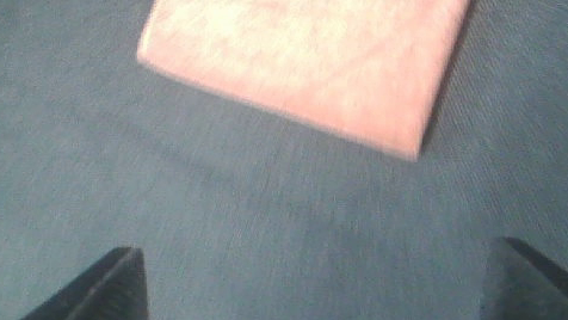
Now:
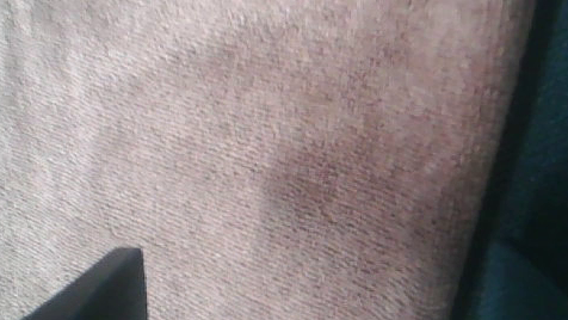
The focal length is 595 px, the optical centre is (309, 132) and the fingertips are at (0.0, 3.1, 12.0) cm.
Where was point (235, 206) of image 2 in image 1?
out of view
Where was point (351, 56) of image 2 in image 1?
out of view
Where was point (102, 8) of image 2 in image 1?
out of view
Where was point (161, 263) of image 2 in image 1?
[307, 18]
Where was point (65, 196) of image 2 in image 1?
out of view
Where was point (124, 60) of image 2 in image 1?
out of view
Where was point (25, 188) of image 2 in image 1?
out of view
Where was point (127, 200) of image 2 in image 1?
out of view
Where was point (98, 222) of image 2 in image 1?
[268, 1]
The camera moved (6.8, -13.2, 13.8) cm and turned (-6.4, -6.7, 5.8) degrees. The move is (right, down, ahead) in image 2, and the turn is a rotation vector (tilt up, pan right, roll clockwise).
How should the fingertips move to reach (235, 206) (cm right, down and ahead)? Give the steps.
Same point in image 1: out of view, so can't triangulate
Estimated depth: about 15.1 cm
Right of the camera = (x - centre x) * depth / focal length = (235 - 309) * 15.1 / 595 = -1.9 cm
Down from the camera = (y - centre y) * depth / focal length = (206 - 132) * 15.1 / 595 = 1.9 cm
Offset = (right, down, depth) - fingertips = (-1.9, 1.9, 15.1) - (0.0, 3.1, 12.0) = (-1.9, -1.2, 3.1) cm
Between the fingers? no
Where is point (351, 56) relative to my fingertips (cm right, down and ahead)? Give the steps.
Same point in image 1: out of view, so can't triangulate
Estimated depth: about 13.3 cm
Right of the camera = (x - centre x) * depth / focal length = (351 - 309) * 13.3 / 595 = 0.9 cm
Down from the camera = (y - centre y) * depth / focal length = (56 - 132) * 13.3 / 595 = -1.7 cm
Offset = (right, down, depth) - fingertips = (0.9, -1.7, 13.3) - (0.0, 3.1, 12.0) = (0.9, -4.8, 1.3) cm
Between the fingers? no
